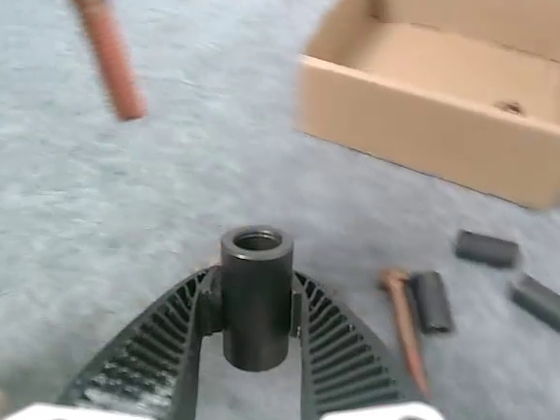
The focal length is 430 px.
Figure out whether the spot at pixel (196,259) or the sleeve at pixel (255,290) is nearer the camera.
The sleeve at pixel (255,290) is in front.
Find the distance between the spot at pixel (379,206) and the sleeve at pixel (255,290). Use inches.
They're about 8 inches apart.
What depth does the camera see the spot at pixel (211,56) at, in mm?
About 414 millimetres.
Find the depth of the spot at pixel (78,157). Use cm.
Close to 34 centimetres.
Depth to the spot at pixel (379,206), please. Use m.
It's roughly 0.31 metres from the lens.
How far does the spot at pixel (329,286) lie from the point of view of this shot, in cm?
Estimated at 27 centimetres.
